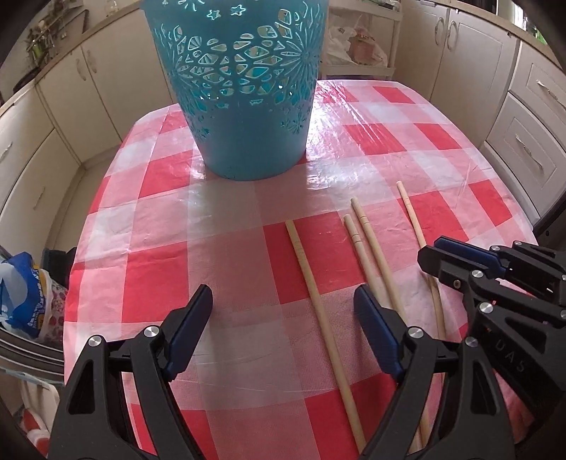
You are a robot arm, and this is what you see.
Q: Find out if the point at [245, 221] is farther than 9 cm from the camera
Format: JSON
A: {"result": true}
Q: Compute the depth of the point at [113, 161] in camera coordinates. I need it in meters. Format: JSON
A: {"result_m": 0.209}
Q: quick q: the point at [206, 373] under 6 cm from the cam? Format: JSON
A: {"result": false}
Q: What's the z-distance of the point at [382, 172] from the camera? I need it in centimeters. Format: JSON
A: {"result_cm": 17.8}
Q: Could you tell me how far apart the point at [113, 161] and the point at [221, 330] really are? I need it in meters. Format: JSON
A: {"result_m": 0.253}
